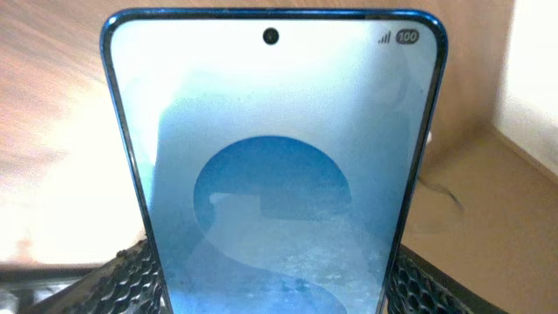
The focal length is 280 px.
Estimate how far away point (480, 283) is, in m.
0.72
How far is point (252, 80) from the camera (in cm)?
6.4
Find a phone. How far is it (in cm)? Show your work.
Location: (275, 99)
Endpoints: (129, 161), (419, 161)
Size in pixels = 419 − 129 = 290 px
Physical size ≈ 7.4 cm
Distance from the camera = focal length × physical size ÷ size in pixels = 280 × 7.4 ÷ 290 = 7.1 cm
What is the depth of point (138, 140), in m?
0.07
